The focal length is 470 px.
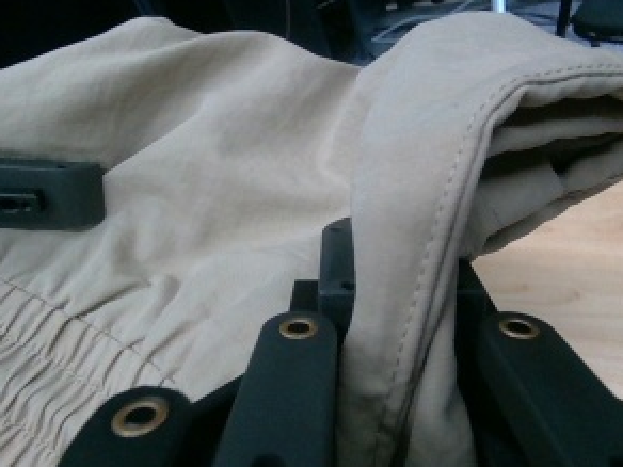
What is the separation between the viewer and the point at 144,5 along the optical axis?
1.450 meters

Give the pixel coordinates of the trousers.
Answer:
[419, 227]

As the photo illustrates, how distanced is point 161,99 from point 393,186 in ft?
0.415

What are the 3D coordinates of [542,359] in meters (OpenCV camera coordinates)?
(0.032, 0.017, 0.062)

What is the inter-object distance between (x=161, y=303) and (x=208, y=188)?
0.041 meters

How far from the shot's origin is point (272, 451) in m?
0.049

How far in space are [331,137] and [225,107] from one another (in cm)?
3.9

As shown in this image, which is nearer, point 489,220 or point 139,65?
point 489,220

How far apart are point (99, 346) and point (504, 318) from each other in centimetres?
12.0

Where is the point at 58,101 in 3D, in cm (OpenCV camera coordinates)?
(-8.7, -4.6, 16.5)

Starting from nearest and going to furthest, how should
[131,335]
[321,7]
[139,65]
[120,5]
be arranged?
[131,335]
[139,65]
[120,5]
[321,7]

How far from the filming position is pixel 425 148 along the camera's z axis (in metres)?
0.071

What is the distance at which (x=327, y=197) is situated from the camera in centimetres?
14.9

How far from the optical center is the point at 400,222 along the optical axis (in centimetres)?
7.2

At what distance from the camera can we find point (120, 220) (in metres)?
0.168

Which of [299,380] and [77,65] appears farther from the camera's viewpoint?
[77,65]

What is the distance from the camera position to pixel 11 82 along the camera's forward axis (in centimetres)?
16.9

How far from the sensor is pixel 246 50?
175 mm
